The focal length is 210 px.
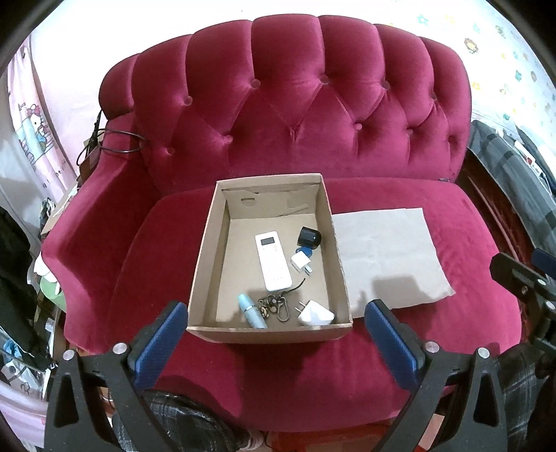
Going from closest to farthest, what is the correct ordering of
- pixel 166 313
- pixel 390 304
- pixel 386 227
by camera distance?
pixel 166 313 → pixel 390 304 → pixel 386 227

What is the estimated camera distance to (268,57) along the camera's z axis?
39.4 cm

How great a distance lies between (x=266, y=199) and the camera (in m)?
0.461

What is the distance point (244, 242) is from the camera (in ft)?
1.524

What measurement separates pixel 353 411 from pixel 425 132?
0.721 m

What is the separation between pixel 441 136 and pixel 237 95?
0.624 m

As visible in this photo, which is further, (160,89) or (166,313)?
(160,89)

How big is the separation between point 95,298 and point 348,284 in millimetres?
557

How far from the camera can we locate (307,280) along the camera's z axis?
398 millimetres

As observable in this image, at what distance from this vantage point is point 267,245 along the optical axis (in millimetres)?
435

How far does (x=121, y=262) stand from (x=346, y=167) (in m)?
0.675

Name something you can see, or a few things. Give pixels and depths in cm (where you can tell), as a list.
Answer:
- black cable [123,152]
- white remote [273,266]: 39.8 cm
- small white plug [300,261]: 39.6 cm
- larger white charger [316,314]: 33.2 cm
- light blue tube [251,311]: 34.5 cm
- open cardboard box [205,243]: 34.0 cm

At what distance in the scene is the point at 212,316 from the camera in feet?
1.113

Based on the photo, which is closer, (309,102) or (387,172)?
(309,102)

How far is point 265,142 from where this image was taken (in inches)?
20.83

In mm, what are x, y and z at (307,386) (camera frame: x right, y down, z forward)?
(53, 236, 282)

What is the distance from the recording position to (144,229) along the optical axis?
533 mm

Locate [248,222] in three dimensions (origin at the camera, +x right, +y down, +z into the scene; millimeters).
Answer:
(-60, -39, 500)
